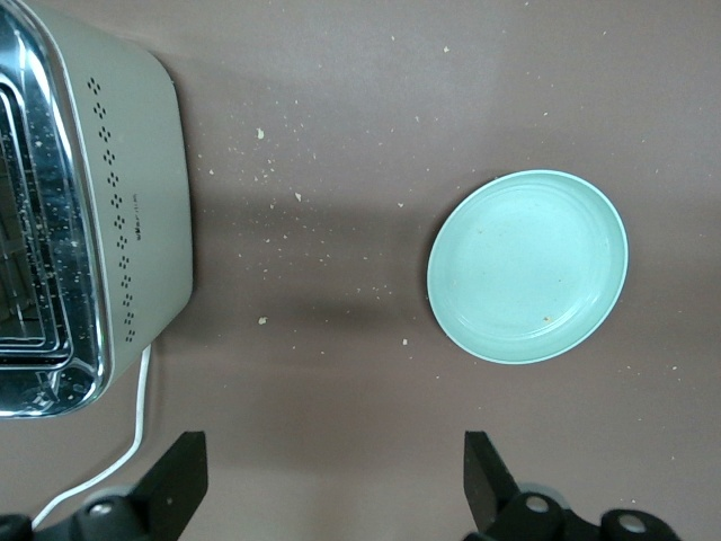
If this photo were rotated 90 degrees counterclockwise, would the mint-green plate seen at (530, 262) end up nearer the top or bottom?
top
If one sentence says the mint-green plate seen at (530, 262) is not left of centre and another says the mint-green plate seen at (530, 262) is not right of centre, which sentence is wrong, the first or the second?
the second
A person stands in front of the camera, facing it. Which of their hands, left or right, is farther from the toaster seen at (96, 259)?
left
